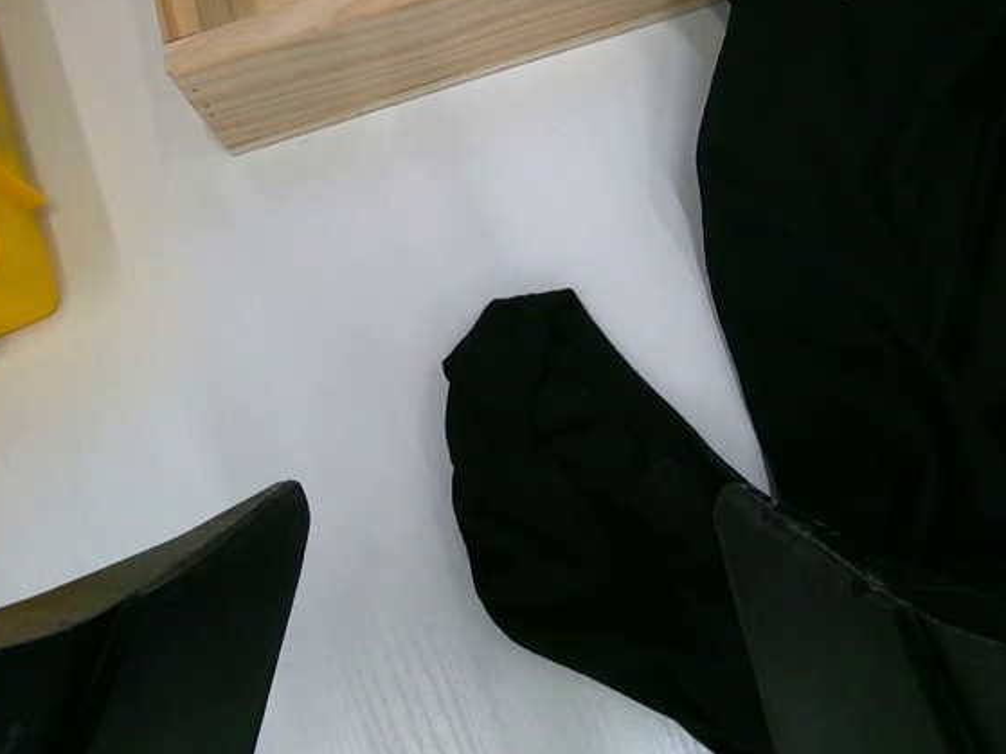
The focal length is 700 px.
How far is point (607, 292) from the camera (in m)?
0.286
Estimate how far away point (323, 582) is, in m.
0.267
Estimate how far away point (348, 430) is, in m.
0.281
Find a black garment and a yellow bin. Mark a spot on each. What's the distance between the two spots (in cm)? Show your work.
Black garment: at (585, 486), depth ≈ 25.9 cm
Yellow bin: at (2, 288), depth ≈ 27.7 cm
Gap in the image plane ≈ 24.4 cm
Depth gap = 27.7 − 25.9 = 1.8 cm
Straight-line distance = √(gap in the image plane² + depth gap²) = √(24.4² + 1.8²) = 24.5 cm
